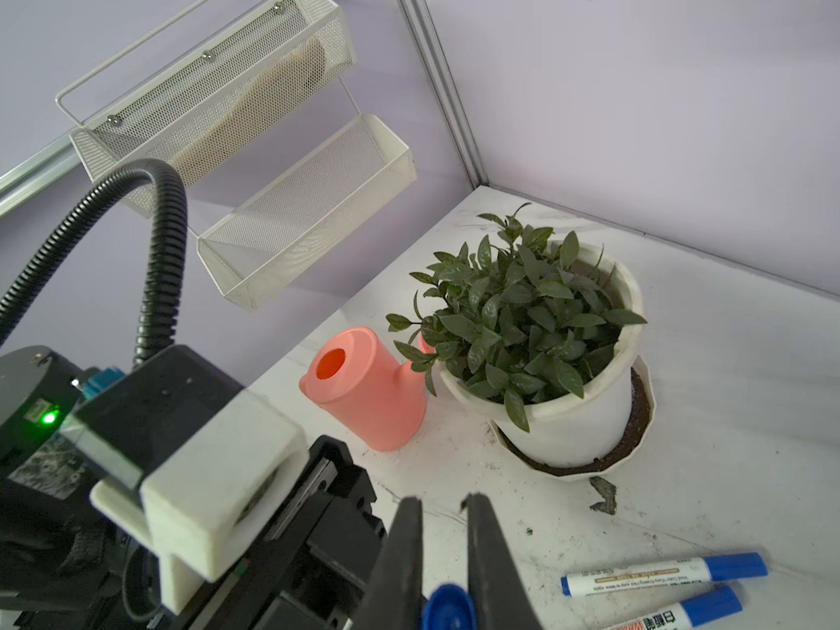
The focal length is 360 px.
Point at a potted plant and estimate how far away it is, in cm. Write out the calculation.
Location: (530, 339)
Edges: (479, 412), (587, 246)
Span in pixels = √((587 - 479)² + (412 - 246)²) = 198 px
Physical span ≈ 14.9 cm
Depth = focal length · physical span / span in pixels = 360 · 14.9 / 198 = 27.1 cm
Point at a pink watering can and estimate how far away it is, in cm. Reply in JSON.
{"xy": [356, 381], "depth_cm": 36.8}
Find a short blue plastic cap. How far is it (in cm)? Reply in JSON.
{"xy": [741, 566], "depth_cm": 24.8}
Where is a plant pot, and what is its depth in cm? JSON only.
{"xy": [577, 428], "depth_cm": 27.8}
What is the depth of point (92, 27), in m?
0.426
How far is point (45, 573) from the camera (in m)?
0.145
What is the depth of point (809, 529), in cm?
25.2
